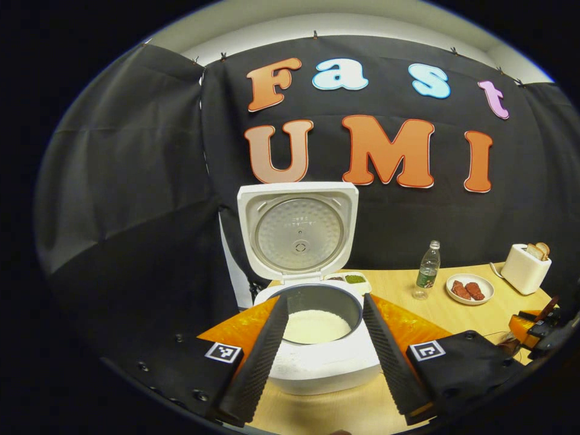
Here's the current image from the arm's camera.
Q1. Determine whether point (469, 282) is positioned at a distance of less than 200mm from the camera. (yes/no)
A1. no

Q2. From where the camera sits, does point (372, 322) lie nearer than point (341, 140)? (yes/no)
A2. yes

Q3. What is the distance between the camera and point (246, 349)?
A3. about 73mm

Q4. Can you tell how far point (403, 99) is from the camera?
A4. about 510mm

Q5. Order point (276, 260) and point (277, 125) by distance to the camera: which is closest?
A5. point (276, 260)

Q6. Roughly how far is point (276, 260) from point (403, 99) in the actual scene?
A6. about 772mm

Q7. Could you work out the distance between point (469, 282) and point (372, 322)?
A7. about 698mm

